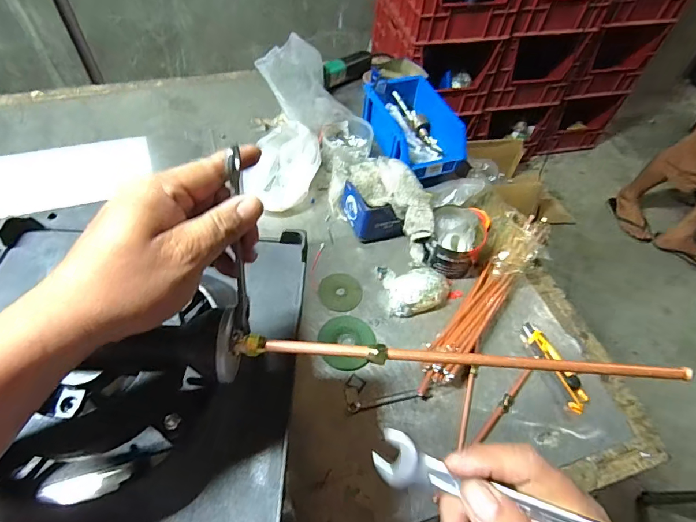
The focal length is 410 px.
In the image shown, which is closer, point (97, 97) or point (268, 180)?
point (268, 180)

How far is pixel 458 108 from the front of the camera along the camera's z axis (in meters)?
1.790

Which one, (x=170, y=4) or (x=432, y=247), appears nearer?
(x=432, y=247)

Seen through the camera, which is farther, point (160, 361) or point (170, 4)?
point (170, 4)

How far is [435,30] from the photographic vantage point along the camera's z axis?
1475mm

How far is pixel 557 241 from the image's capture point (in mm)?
1787

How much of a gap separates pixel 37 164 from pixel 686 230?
7.259 ft

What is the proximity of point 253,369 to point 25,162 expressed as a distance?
0.431m

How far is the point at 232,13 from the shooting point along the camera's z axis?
1743mm

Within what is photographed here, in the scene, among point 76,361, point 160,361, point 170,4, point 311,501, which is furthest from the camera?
point 170,4

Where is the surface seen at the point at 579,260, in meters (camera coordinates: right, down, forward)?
(0.961, -0.002, 1.727)

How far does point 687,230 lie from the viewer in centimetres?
176.4

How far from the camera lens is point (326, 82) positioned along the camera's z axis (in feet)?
3.571

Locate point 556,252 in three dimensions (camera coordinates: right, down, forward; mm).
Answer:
(886, -39, 1762)

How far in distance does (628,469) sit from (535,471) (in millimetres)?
557

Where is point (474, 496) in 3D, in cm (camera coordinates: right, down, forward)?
(6.6, 12.4, 21.9)

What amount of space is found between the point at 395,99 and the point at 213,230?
0.849m

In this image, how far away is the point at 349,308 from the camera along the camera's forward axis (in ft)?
2.471

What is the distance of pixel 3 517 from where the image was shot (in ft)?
0.898

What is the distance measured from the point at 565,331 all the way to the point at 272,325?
1.976 feet

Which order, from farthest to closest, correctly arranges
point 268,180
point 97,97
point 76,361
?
point 97,97 > point 268,180 > point 76,361

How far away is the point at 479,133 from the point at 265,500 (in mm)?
1937

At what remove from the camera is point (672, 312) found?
1672mm
